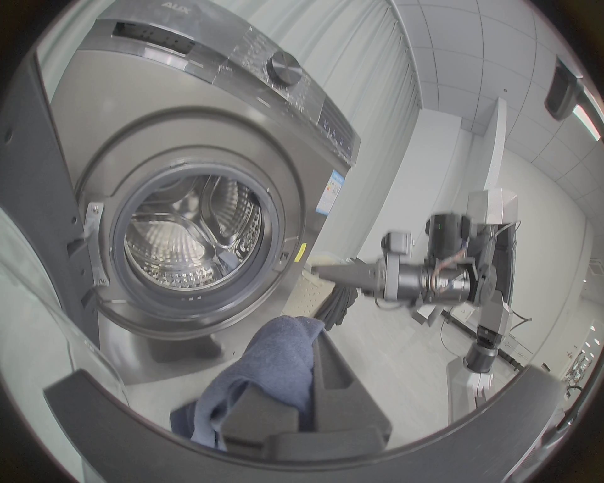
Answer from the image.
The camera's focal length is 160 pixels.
How far is the spot at (251, 258) from where the picture was taken (cm)? Answer in JSON. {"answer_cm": 41.7}
What is the depth value of the spot at (391, 130) (cm)? Answer in JSON. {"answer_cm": 148.2}
Find the real distance, not the image one, between the spot at (391, 130) and the spot at (251, 258). Answer in cm. Answer in JSON. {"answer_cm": 203.2}
What margin of depth does the spot at (171, 194) have over the spot at (270, 213) (cm)? Answer in JSON. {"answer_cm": 7.0}
Please compute the straight-line distance between the spot at (385, 109) and the spot at (171, 194). Answer in cm. Answer in JSON. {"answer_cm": 189.0}
Report the point-to-point distance between the spot at (270, 213) and the spot at (351, 98). Answer in cm. Answer in JSON. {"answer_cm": 122.0}
Along the viewing direction, how far away is the spot at (351, 98) (cm)? Answer in JSON. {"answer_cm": 92.3}
